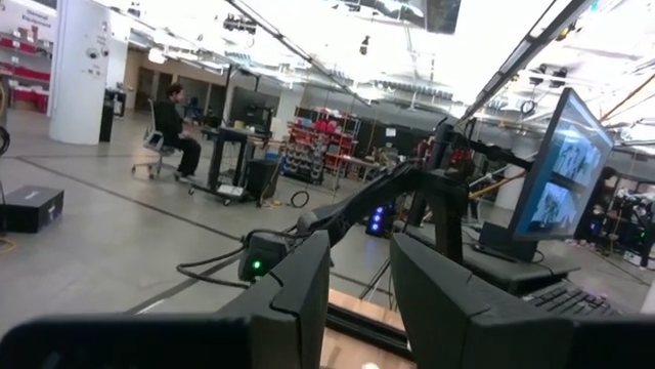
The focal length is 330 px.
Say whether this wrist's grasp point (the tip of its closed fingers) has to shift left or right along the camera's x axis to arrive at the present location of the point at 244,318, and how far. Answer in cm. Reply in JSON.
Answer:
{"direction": "left", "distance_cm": 2.0}

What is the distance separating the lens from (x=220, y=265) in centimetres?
263.5

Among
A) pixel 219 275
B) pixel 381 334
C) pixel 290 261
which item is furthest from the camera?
pixel 219 275

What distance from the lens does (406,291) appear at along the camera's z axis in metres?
0.09

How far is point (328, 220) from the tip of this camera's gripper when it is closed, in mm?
425

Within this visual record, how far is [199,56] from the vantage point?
5.57 metres

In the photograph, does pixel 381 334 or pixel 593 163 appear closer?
pixel 381 334

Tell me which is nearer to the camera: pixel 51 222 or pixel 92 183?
pixel 51 222

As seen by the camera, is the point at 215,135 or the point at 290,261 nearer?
the point at 290,261

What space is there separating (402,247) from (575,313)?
3.502 ft

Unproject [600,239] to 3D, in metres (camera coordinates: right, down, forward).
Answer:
(4.072, 0.780, 4.947)

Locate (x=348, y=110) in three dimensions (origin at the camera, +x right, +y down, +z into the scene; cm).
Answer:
(31.1, -132.7, 569.8)

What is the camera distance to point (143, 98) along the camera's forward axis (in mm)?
5836

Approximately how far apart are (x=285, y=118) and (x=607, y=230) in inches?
210.43

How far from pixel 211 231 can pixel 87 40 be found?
3628 mm

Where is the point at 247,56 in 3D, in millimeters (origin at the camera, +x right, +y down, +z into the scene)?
(-1393, -2185, 5531)

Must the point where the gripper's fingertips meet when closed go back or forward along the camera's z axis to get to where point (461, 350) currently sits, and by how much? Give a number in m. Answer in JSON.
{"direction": "back", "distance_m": 0.048}

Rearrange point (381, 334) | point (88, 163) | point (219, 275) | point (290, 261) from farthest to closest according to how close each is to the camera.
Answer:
point (88, 163)
point (219, 275)
point (381, 334)
point (290, 261)

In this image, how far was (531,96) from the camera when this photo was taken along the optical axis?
4.94 meters

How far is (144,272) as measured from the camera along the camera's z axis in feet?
7.46

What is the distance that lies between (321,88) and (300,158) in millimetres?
1268

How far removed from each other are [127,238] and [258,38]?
4.02m

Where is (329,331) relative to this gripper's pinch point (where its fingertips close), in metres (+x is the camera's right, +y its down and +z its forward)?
(-0.013, 0.294, 0.609)

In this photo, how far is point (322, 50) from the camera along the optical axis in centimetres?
544.9

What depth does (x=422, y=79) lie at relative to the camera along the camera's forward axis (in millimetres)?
5396

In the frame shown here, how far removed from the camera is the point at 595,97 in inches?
177.97

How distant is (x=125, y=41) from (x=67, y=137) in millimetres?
1827
